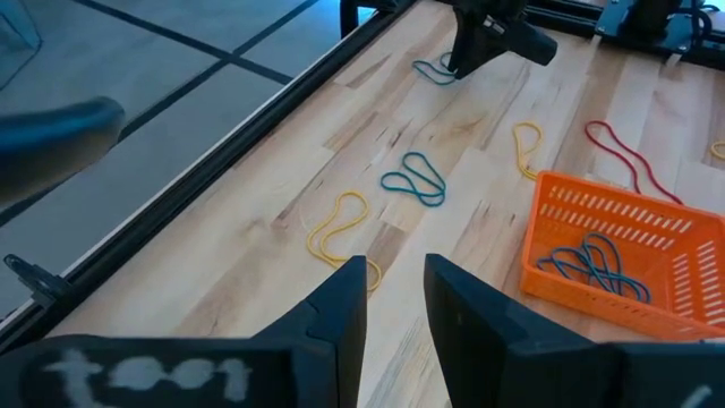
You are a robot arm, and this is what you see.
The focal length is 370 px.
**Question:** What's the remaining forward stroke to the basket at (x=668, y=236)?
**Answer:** 21.0 centimetres

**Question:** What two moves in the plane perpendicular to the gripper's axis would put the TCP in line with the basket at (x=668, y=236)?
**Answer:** right 26.9 centimetres, down 8.3 centimetres

